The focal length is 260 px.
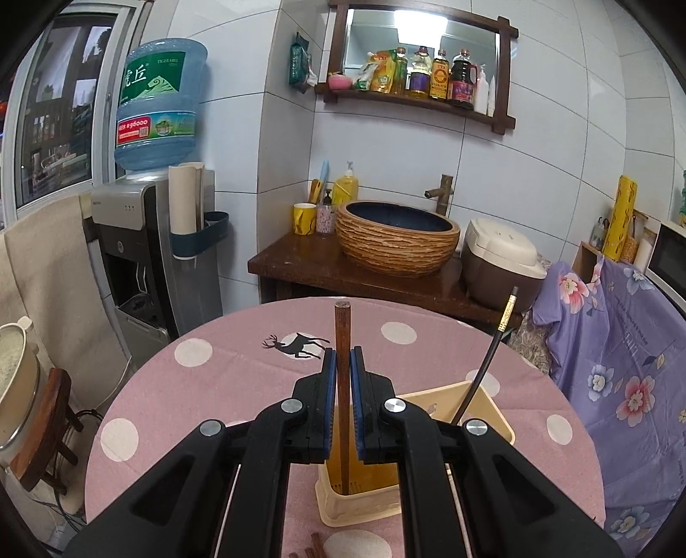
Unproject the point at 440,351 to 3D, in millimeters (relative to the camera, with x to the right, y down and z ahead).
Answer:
(181, 118, 458)

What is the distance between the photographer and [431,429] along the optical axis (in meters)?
0.068

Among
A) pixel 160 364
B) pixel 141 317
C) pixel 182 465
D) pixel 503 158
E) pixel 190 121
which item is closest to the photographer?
pixel 182 465

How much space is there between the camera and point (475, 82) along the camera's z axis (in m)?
0.618

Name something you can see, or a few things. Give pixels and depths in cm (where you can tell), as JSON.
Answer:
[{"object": "water dispenser", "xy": [150, 241]}, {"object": "woven basin", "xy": [397, 236], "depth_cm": 61.9}, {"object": "brown wooden chopstick", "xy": [342, 344], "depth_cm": 12.0}, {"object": "rice cooker", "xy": [502, 262], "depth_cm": 53.0}]

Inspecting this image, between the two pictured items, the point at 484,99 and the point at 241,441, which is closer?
the point at 241,441

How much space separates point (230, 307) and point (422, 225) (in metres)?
0.752

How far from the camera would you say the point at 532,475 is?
0.137 ft

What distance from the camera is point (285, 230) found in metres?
0.919

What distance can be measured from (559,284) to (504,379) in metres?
0.405

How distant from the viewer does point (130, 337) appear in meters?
0.694

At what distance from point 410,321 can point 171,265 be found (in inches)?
24.26

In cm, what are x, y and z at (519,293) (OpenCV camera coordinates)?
(43.9, 1.5, 55.0)

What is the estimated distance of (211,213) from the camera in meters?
0.687

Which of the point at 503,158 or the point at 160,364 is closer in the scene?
the point at 160,364

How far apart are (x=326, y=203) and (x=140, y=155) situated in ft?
2.144

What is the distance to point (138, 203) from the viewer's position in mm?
441

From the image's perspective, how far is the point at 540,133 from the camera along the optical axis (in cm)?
69.2
